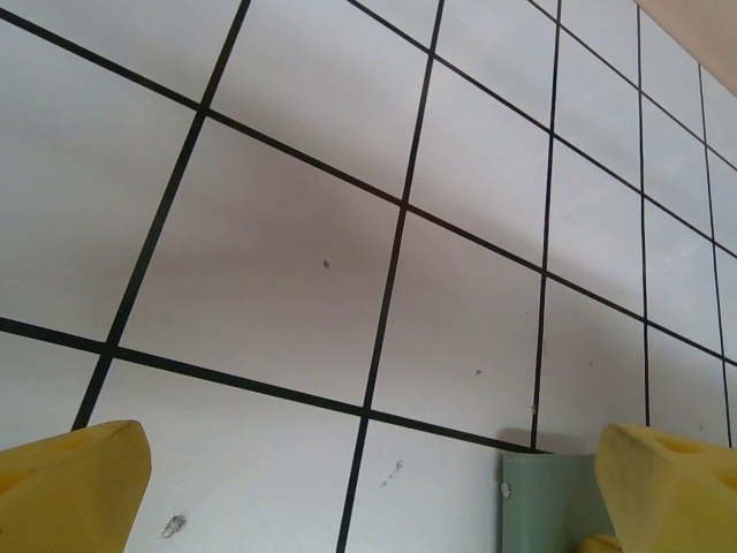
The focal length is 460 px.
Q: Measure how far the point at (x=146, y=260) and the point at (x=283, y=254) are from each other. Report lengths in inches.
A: 2.0 in
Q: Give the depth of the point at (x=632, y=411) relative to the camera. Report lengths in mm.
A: 278 mm
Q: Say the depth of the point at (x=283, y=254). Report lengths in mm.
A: 188 mm
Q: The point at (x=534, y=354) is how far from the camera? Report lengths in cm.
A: 24.7 cm
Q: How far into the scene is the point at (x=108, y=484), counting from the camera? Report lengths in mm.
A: 81 mm
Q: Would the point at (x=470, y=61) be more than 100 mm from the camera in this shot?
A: yes
